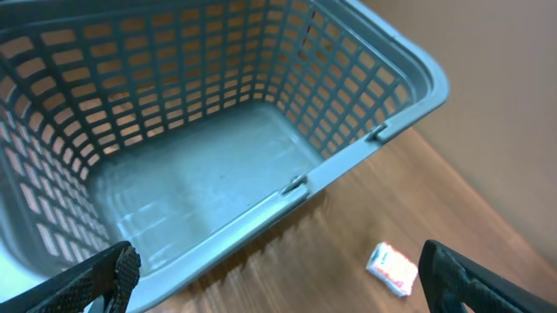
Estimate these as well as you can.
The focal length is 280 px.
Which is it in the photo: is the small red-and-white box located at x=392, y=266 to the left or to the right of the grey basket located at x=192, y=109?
right
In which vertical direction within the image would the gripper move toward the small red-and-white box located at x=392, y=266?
down
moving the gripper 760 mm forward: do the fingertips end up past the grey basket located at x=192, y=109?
Yes
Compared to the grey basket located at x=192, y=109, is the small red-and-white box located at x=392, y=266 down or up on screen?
down
